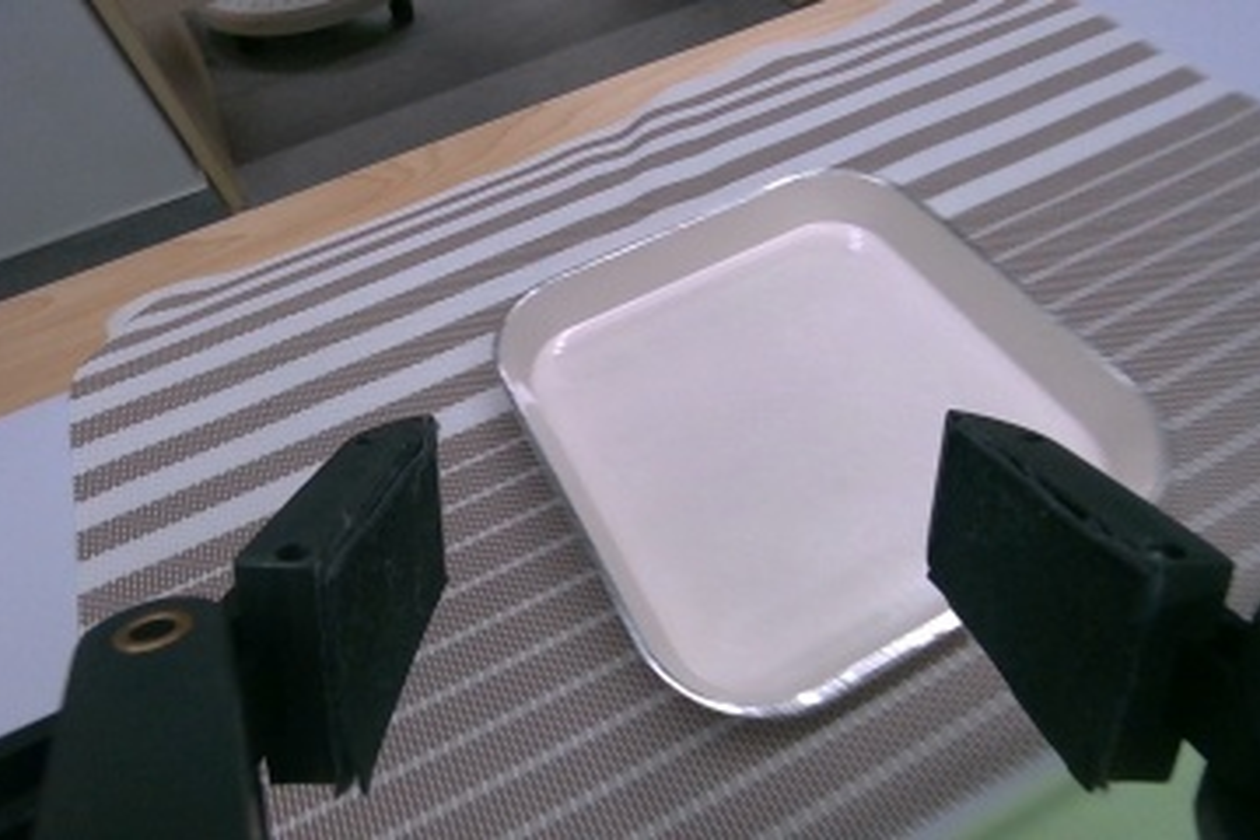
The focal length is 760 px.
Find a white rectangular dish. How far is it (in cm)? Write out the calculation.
Pixel: (740, 365)
Edge pixels: (589, 541), (1042, 311)
Size in pixels = √((1042 - 589)² + (541 - 311)²) = 508 px
True size ≈ 14.9 cm
Depth = focal length · true size / size in pixels = 760 · 14.9 / 508 = 22.3 cm
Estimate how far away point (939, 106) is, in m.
0.31
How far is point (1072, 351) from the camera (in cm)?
21.5
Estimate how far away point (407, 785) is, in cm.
18.2
